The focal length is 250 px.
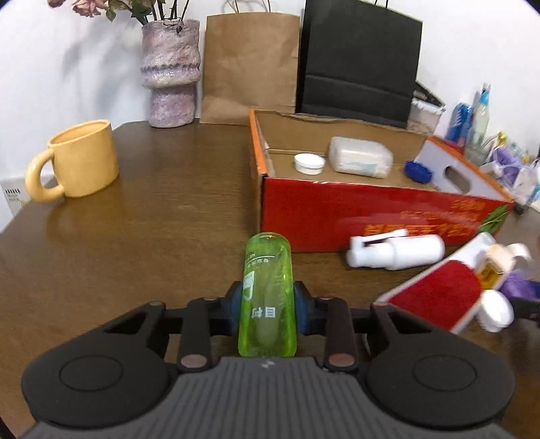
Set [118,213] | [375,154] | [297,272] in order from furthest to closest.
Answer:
[375,154]
[118,213]
[297,272]

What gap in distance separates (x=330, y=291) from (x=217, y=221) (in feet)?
0.407

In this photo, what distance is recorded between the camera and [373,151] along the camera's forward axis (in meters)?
0.344

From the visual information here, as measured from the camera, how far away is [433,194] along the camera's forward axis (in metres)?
0.185

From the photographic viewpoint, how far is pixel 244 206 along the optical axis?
262mm

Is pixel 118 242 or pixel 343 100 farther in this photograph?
pixel 343 100

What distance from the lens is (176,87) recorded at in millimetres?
441

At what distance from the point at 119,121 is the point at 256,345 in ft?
2.245

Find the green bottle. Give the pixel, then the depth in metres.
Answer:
(268, 297), 0.130 metres

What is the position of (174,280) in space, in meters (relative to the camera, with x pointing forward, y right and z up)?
(0.177, -0.072, -0.045)

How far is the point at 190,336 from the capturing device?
71 millimetres

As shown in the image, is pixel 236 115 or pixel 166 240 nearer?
pixel 166 240

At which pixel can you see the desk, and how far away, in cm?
(162,216), 23.7 cm

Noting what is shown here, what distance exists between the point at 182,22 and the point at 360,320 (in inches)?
20.81

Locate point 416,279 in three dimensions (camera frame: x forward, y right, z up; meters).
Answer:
(0.157, 0.106, -0.043)

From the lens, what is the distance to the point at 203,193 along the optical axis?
10.90 inches

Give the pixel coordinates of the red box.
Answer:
(338, 209)

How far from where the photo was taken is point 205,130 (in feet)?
1.552

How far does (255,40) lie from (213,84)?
13.6 cm

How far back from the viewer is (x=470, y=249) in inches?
7.64
